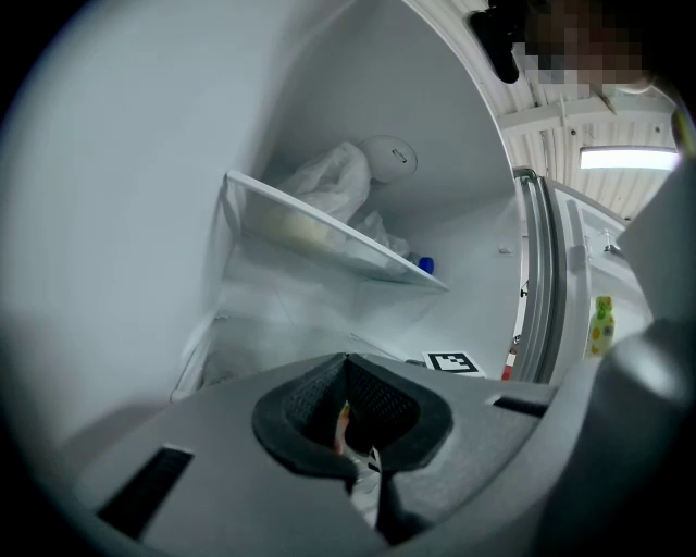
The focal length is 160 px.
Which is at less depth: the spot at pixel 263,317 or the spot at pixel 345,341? spot at pixel 263,317
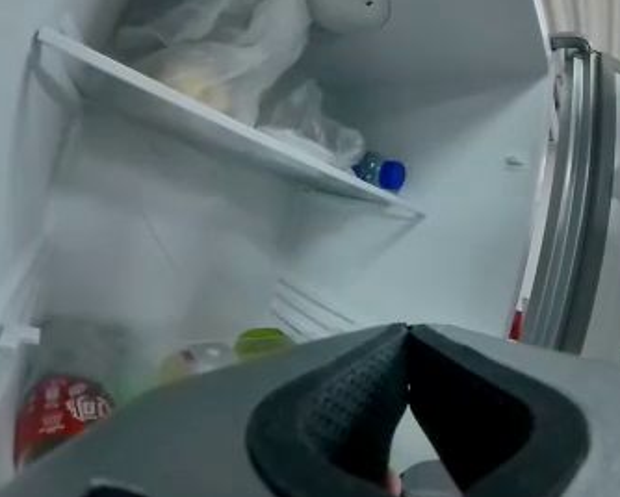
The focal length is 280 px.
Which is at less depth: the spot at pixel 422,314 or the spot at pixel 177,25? spot at pixel 177,25
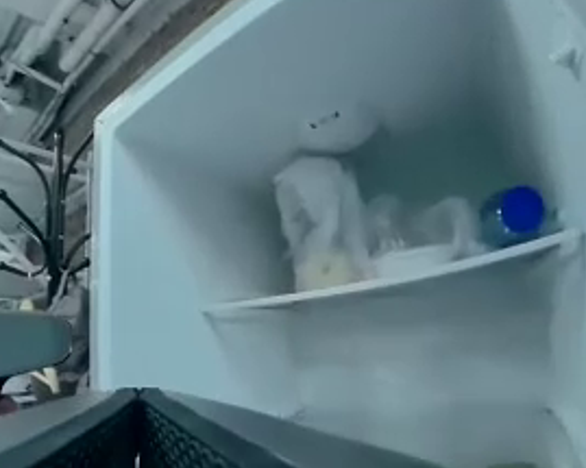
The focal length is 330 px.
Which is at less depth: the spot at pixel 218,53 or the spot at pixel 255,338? spot at pixel 218,53
